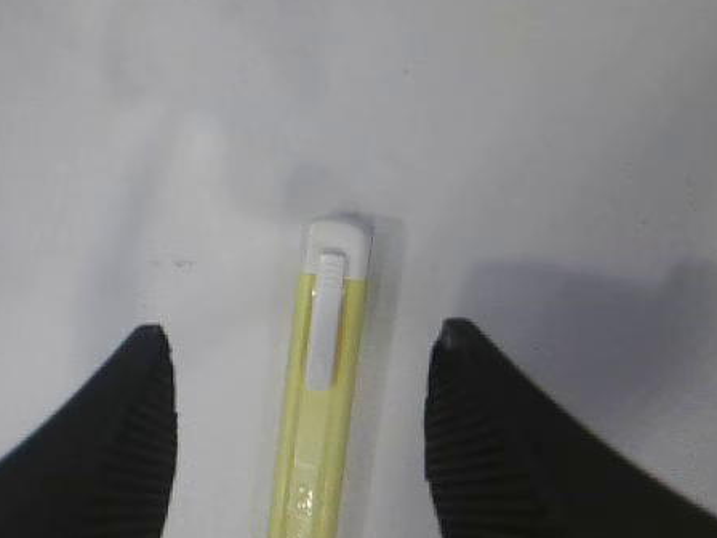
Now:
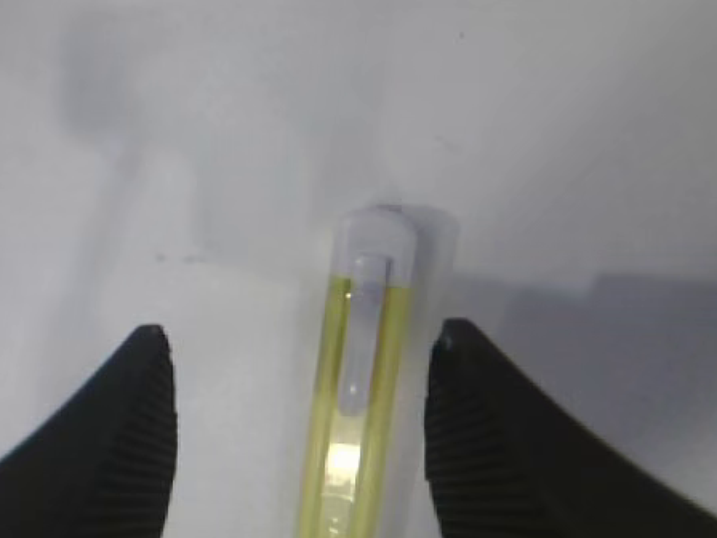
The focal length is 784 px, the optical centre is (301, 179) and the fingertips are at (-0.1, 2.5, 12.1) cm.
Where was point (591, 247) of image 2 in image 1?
[519, 242]
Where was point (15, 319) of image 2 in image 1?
[30, 317]
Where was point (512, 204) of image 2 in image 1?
[451, 208]
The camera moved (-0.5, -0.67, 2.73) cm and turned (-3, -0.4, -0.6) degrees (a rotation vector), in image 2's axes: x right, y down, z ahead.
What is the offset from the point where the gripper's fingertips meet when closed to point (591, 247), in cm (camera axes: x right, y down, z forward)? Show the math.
Match in image 1: (519, 242)
Lens distortion: small
Without the rotation = (519, 242) rotated by (3, 0.4, 0.6) degrees = (524, 203)
Shift in x = 524 - 591 = -67 px
Pixels from centre = 524 - 301 = 223 px
Depth = (focal length · move right - pixels from centre · move ahead) / shift = (784 · (-0.5) - 223 · 2.73) / (-67) = (-392 - 608.79) / (-67) = -1000.79 / (-67) = 14.9 cm
Right of the camera = (x - centre x) · depth / focal length = (591 - 301) · 14.9 / 784 = 5.5 cm
Down from the camera = (y - centre y) · depth / focal length = (247 - 179) · 14.9 / 784 = 1.3 cm
From the fingertips = (right, down, depth) - fingertips = (5.5, 1.3, 14.9) - (-0.1, 2.5, 12.1) = (5.6, -1.2, 2.8) cm
Would the fingertips close on that exact spot? no
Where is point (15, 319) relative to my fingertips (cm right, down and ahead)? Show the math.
Match in image 1: (30, 317)
Lens distortion: small
Without the rotation = (30, 317) rotated by (3, 0.4, 0.6) degrees = (37, 272)
Shift in y = 272 - 319 = -47 px
Pixels from centre = 272 - 179 = 93 px
Depth = (focal length · move down - pixels from centre · move ahead) / shift = (784 · (-0.67) - 93 · 2.73) / (-47) = (-525.28 - 253.89) / (-47) = -779.17 / (-47) = 16.6 cm
Right of the camera = (x - centre x) · depth / focal length = (15 - 301) · 16.6 / 784 = -6.1 cm
Down from the camera = (y - centre y) · depth / focal length = (319 - 179) · 16.6 / 784 = 3.0 cm
From the fingertips = (right, down, depth) - fingertips = (-6.1, 3.0, 16.6) - (-0.1, 2.5, 12.1) = (-6.0, 0.5, 4.5) cm
Would the fingertips close on that exact spot? no
